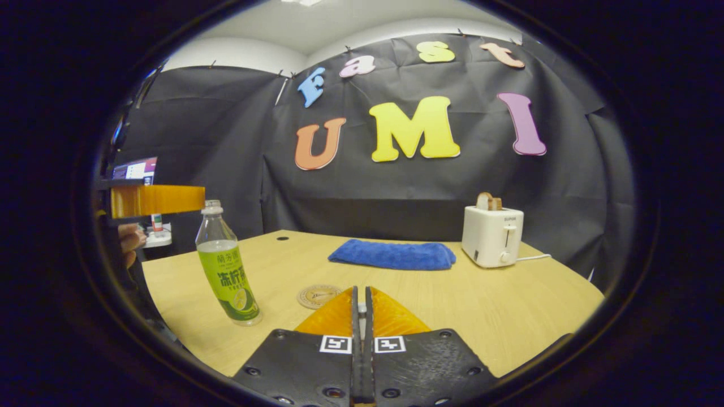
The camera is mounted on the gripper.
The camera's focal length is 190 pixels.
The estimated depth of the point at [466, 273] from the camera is 0.36 m.
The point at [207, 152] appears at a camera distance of 0.86 m.
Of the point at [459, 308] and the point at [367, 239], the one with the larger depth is the point at [367, 239].
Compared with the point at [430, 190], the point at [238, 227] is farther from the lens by 0.33 m.
